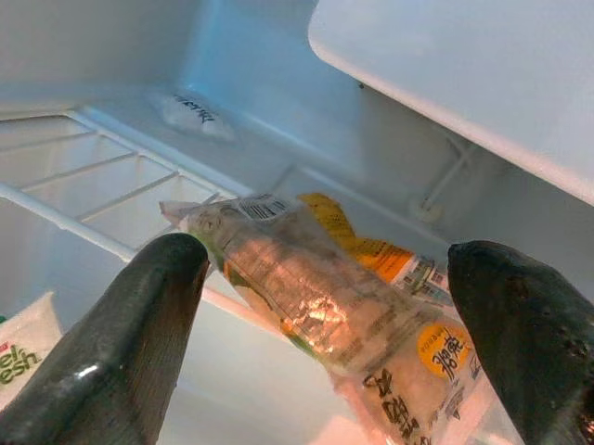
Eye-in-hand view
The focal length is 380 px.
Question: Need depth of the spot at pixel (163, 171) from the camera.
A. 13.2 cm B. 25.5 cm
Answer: B

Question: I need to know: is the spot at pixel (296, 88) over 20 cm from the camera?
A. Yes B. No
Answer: A

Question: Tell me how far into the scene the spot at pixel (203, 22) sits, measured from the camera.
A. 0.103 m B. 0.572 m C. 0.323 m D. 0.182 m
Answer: C

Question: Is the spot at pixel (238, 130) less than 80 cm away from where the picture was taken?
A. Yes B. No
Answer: A

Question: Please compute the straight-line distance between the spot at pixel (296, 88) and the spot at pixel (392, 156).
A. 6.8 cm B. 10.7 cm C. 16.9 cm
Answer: B

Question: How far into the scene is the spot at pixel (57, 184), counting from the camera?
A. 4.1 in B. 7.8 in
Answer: B

